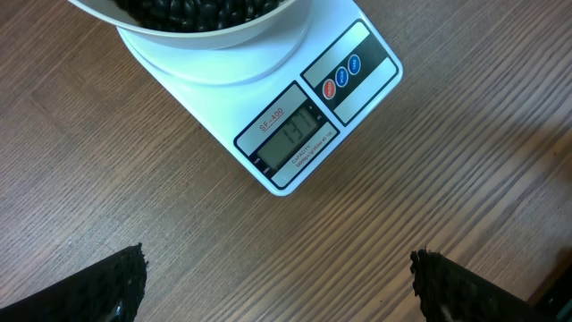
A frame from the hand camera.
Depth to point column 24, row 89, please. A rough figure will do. 22 cm
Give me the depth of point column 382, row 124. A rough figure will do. 26 cm
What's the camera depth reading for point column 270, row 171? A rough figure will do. 23 cm
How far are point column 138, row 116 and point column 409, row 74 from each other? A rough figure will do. 23 cm
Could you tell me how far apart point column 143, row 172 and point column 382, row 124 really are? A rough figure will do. 21 cm
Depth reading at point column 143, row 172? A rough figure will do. 23 cm
